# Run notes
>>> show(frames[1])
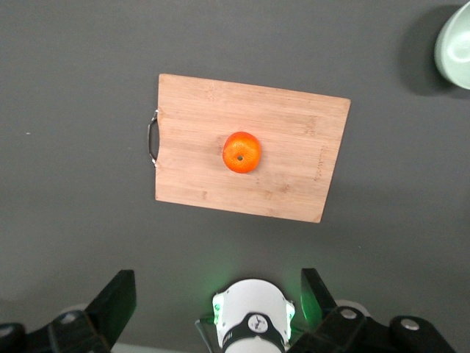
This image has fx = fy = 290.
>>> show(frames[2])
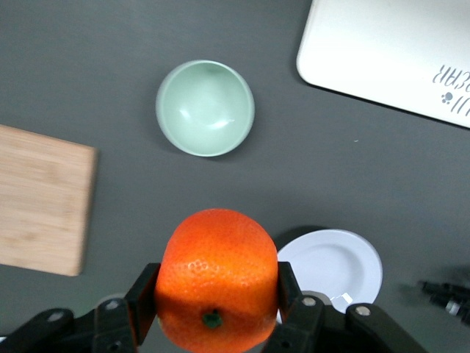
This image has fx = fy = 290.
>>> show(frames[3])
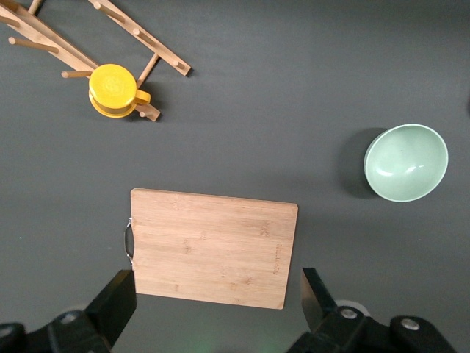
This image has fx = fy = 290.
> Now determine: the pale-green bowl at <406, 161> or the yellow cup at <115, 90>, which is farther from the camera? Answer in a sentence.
In this photo, of the pale-green bowl at <406, 161> and the yellow cup at <115, 90>, the more distant one is the pale-green bowl.
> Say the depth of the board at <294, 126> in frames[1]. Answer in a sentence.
The photo places the board at <294, 126> in frames[1] at a depth of 49.8 centimetres.
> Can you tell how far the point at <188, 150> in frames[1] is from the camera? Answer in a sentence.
From the lens, the point at <188, 150> in frames[1] is about 52.5 centimetres away.
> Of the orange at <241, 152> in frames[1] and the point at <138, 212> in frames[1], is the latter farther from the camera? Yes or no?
Yes.
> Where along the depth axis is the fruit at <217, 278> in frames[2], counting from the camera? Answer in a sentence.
Looking through the camera, the fruit at <217, 278> in frames[2] is about 12.2 centimetres away.
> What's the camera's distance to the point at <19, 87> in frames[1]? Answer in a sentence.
Looking through the camera, the point at <19, 87> in frames[1] is about 51.3 centimetres away.
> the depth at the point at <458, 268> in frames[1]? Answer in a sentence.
Seen from the camera, the point at <458, 268> in frames[1] lies at a depth of 59.1 centimetres.
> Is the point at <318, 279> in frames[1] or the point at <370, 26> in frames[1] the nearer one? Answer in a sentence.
Measured from the camera, the closer of the point at <318, 279> in frames[1] and the point at <370, 26> in frames[1] is the point at <318, 279> in frames[1].
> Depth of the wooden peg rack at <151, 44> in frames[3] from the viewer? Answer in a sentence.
Relative to the camera, the wooden peg rack at <151, 44> in frames[3] sits at a depth of 46.4 centimetres.
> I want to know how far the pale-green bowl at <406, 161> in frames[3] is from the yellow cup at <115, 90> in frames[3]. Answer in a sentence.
Measured point to point, the pale-green bowl at <406, 161> in frames[3] and the yellow cup at <115, 90> in frames[3] are 51.0 centimetres apart.
